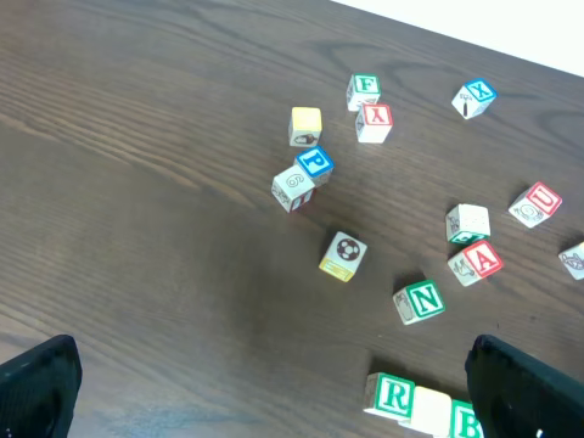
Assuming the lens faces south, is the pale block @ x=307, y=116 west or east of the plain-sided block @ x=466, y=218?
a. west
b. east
b
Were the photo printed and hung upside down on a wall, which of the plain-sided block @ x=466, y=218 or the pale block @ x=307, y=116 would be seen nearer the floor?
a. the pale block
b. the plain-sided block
a
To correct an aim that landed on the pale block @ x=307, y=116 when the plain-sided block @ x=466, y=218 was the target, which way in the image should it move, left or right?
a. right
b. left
a
